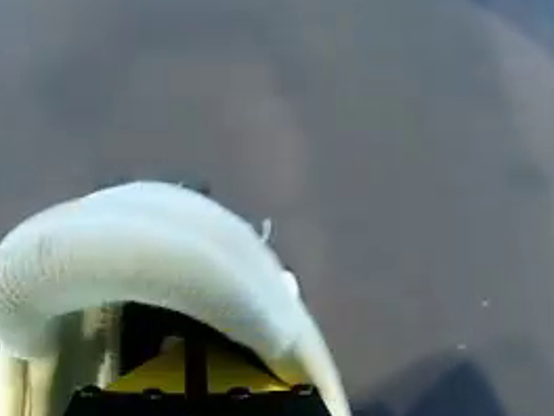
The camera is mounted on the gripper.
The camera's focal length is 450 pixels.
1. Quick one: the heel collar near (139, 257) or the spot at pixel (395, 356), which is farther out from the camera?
My answer is the spot at pixel (395, 356).
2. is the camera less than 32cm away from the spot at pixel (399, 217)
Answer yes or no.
Yes.
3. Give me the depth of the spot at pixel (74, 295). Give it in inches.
Estimated at 3.1in.
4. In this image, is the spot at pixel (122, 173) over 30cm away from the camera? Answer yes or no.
No.
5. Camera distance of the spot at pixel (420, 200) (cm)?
I'd estimate 18.9cm.
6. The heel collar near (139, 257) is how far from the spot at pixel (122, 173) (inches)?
Just about 4.2in.
